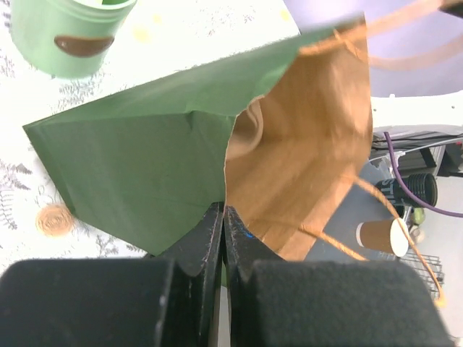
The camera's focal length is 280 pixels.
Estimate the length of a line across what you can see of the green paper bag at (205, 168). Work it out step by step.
Actual span: about 33.9 cm
Edges: (71, 211), (370, 117)
Apparent span = sqrt((370 - 71)^2 + (211 - 117)^2) = 313 px
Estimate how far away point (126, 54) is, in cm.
40.6
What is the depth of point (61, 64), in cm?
32.0
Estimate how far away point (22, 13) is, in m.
0.265
